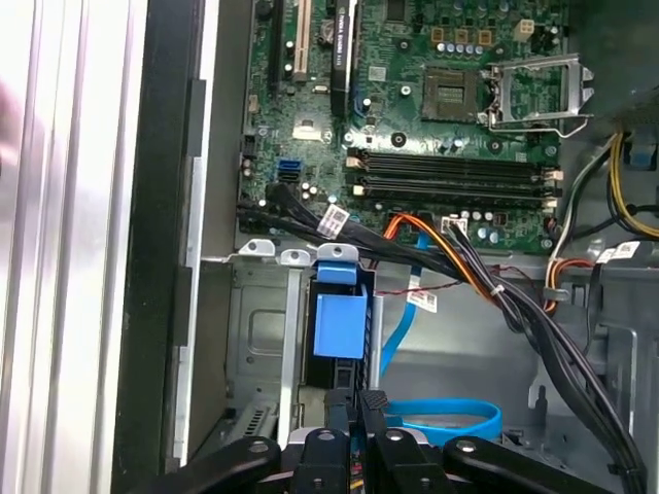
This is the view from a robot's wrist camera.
Could you estimate how far the spot at (x=553, y=410) is from the camera? Reply in plain English. The photo places the spot at (x=553, y=410) at a depth of 269 mm.
Would you say the spot at (x=201, y=397) or the spot at (x=451, y=143) is farther from the camera? Reply in plain English. Of the pair the spot at (x=201, y=397) and the spot at (x=451, y=143), the one farther out is the spot at (x=451, y=143).
Which is closer: the spot at (x=449, y=187), the spot at (x=197, y=200)? Reply in plain English. The nearer to the camera, of the spot at (x=449, y=187) and the spot at (x=197, y=200), is the spot at (x=197, y=200).
How far is the spot at (x=401, y=138) from where the picture was taken? Reply in plain English. In camera coordinates, the spot at (x=401, y=138) has a depth of 315 mm.
Could you estimate how far the spot at (x=217, y=369) is from the camera? Reply in plain English. From the viewpoint of this photo, the spot at (x=217, y=369) is 292 mm away.
